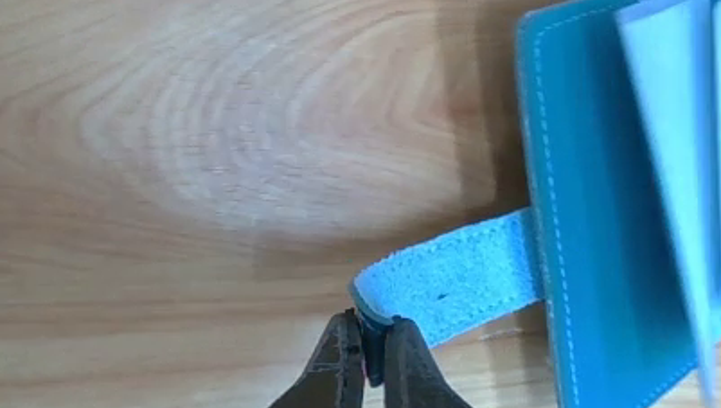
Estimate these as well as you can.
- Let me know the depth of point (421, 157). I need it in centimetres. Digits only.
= 16.8
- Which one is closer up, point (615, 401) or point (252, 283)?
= point (252, 283)
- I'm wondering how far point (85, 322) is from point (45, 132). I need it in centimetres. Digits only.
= 3.5
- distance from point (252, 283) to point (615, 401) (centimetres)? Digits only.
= 9.1
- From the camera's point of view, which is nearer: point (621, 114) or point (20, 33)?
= point (20, 33)
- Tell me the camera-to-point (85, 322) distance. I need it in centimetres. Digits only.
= 14.2
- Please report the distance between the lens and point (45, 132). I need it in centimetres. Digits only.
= 13.4
